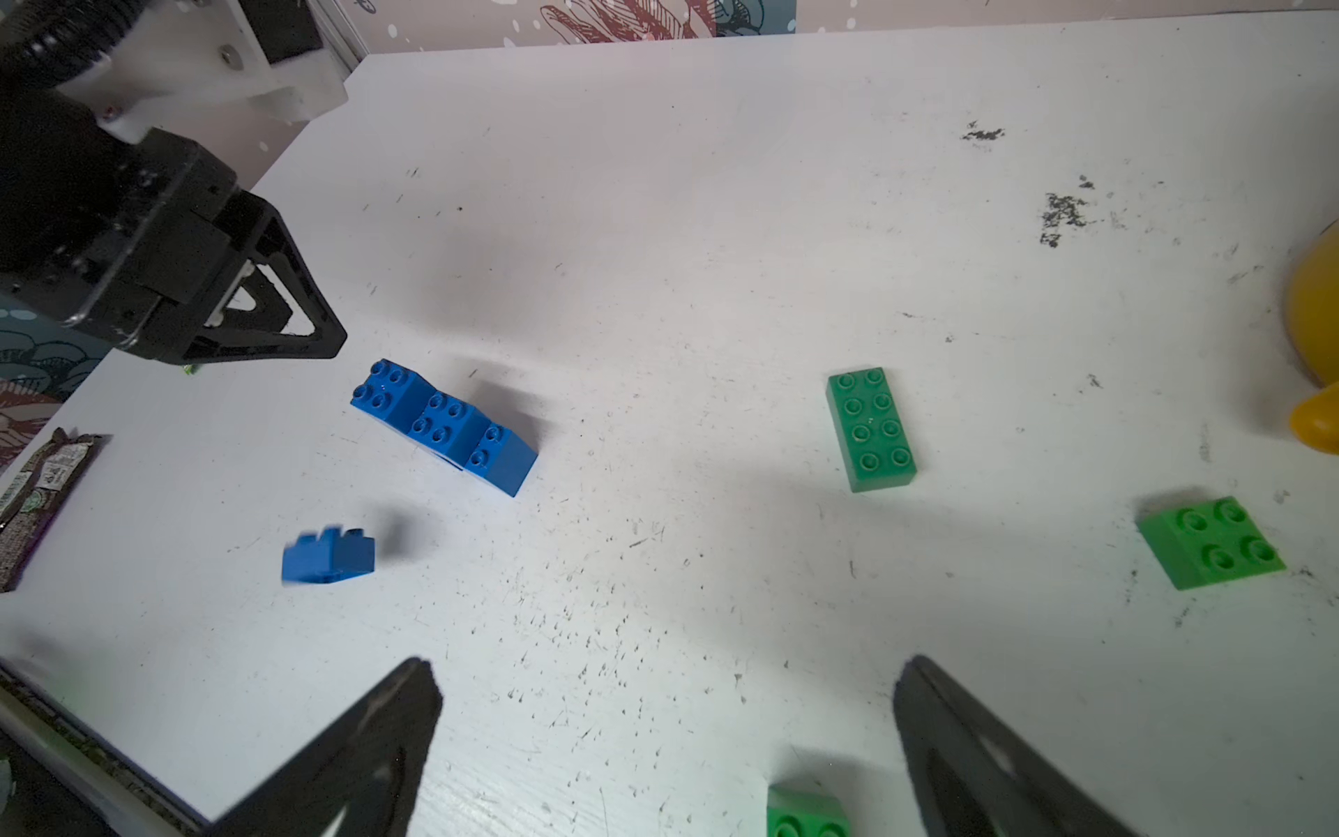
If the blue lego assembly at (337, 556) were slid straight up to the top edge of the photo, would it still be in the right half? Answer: no
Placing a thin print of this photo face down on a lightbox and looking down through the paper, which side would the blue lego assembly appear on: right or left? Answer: right
